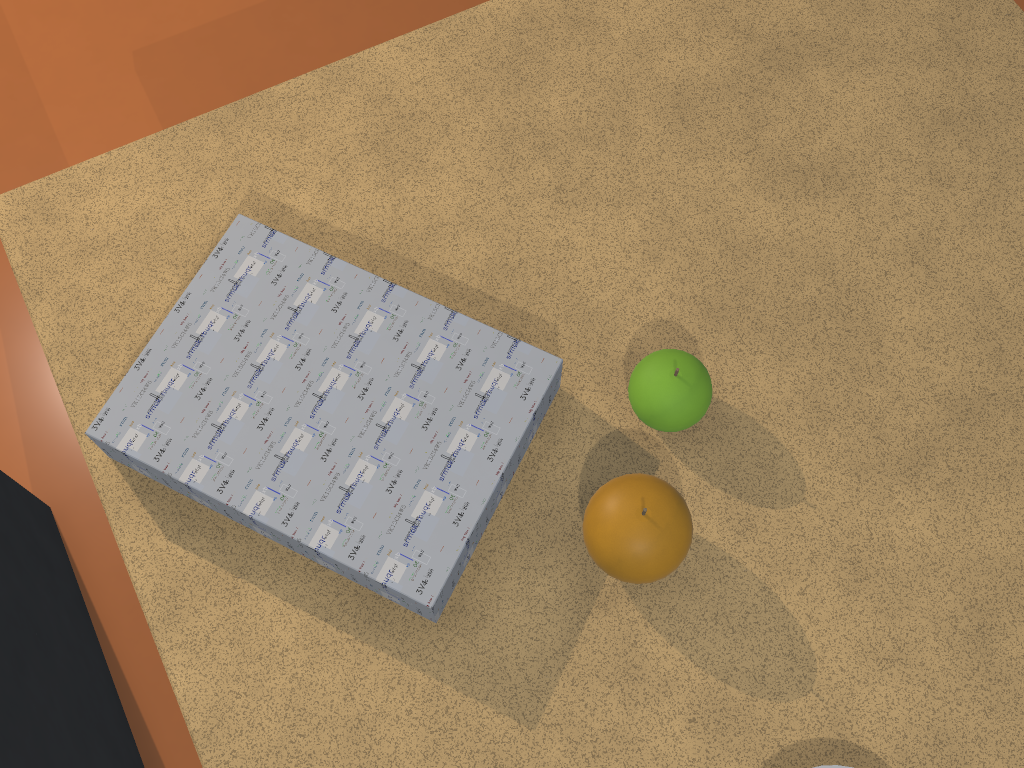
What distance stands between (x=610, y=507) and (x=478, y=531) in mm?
102

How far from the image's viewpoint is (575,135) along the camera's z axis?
95.9cm

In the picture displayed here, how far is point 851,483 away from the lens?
0.830 metres

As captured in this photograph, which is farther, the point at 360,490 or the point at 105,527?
the point at 105,527

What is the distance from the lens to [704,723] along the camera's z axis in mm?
759

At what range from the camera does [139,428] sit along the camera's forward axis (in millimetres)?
787

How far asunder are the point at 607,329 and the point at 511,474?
0.502 feet

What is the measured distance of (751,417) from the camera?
852mm

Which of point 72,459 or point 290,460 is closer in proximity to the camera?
point 290,460

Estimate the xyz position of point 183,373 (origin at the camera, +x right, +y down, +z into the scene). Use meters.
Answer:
(-0.247, -0.008, 0.805)

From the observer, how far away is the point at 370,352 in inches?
32.00

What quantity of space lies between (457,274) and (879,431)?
36.5 cm

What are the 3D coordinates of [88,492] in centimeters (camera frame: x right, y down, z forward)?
(-59.2, 15.2, 149.7)

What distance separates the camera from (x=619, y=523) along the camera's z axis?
744mm

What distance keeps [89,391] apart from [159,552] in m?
0.150

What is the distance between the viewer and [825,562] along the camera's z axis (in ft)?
2.643

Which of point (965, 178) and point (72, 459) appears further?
point (72, 459)
